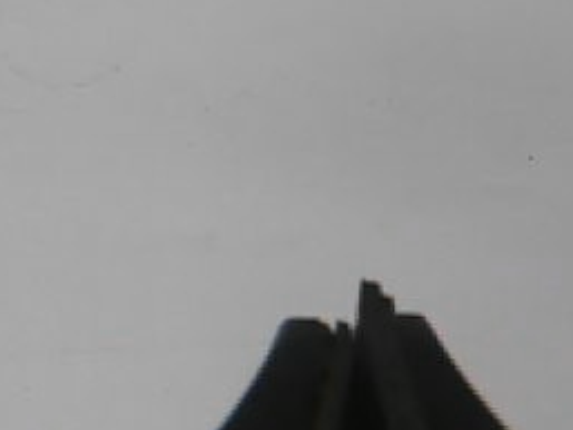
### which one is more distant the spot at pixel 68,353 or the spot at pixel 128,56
It's the spot at pixel 128,56.

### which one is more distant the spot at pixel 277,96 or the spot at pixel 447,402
It's the spot at pixel 277,96.

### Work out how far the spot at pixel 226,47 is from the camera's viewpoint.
Its depth is about 0.382 m.

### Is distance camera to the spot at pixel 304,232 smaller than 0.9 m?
Yes

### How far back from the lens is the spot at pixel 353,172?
Roughly 0.360 m from the viewpoint.

